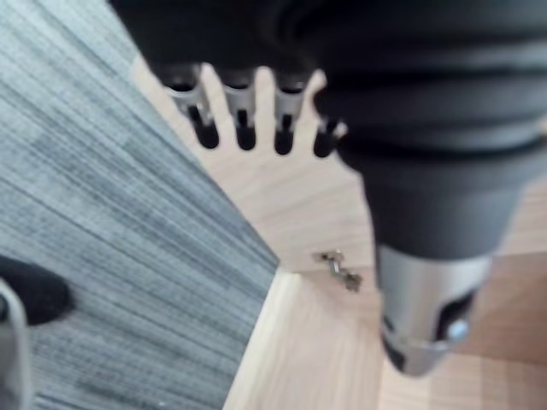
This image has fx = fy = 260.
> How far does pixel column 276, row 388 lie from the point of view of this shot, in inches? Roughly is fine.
Around 17 in.
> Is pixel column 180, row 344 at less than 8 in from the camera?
No.
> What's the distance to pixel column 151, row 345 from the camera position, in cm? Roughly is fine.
I'd estimate 38 cm.
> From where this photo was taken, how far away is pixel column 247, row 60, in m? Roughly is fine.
About 0.07 m.
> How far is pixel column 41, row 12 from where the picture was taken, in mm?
371 mm, roughly.
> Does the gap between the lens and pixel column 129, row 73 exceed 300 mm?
Yes.
